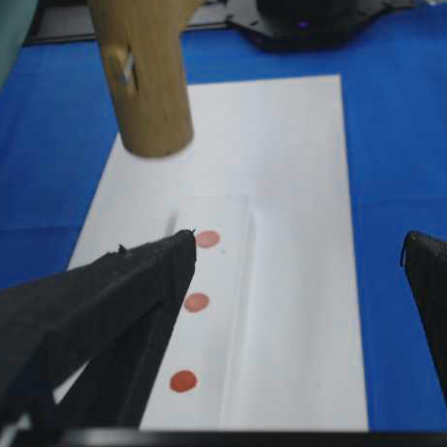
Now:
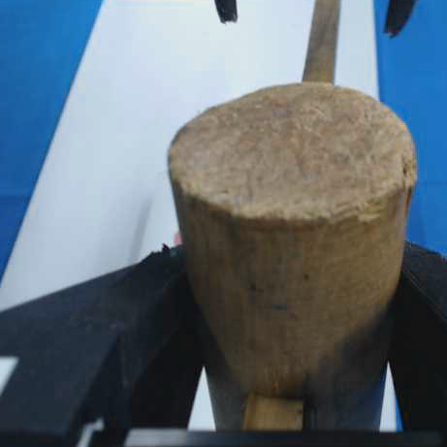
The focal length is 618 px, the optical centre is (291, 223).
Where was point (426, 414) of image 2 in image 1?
on the gripper
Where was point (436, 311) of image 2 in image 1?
on the gripper
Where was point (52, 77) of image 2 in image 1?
[92, 140]
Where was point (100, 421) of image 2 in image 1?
on the gripper
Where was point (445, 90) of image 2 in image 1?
[396, 137]
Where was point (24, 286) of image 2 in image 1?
hidden
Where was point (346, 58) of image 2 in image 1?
[320, 118]
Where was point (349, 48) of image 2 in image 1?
[322, 111]
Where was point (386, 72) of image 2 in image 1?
[351, 126]
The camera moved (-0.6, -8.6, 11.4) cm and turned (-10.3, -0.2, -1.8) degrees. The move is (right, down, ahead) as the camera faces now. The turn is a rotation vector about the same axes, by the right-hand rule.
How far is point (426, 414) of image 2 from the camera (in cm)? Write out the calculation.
In image 1: it moves with the camera, so can't triangulate
Estimated depth ≈ 11.2 cm
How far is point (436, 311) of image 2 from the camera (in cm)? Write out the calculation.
In image 1: it moves with the camera, so can't triangulate
Estimated depth ≈ 10.1 cm
